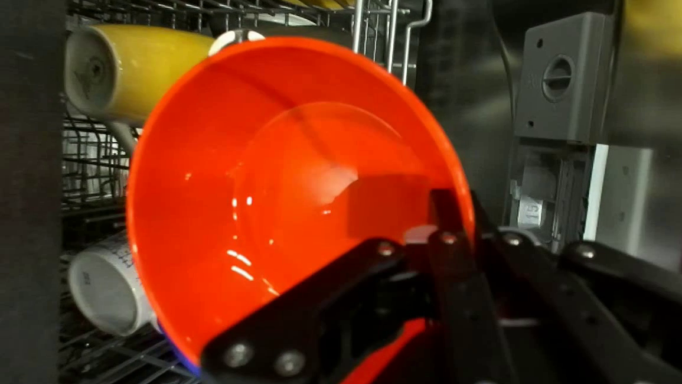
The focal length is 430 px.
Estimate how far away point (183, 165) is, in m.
0.187
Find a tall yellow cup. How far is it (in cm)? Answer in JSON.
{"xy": [154, 70], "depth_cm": 31.3}
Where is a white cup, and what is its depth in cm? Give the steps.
Pixel: (105, 292)
Edge pixels: (92, 246), (122, 336)
Apparent span = sqrt((122 - 92)^2 + (336 - 246)^2) = 95 px
Actual span ≈ 7.8 cm
Distance = focal length * actual span / apparent span = 430 * 7.8 / 95 = 35.3 cm
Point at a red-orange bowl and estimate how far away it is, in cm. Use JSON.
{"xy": [283, 139], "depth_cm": 20.0}
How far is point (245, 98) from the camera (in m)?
0.182
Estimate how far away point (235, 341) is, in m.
0.085
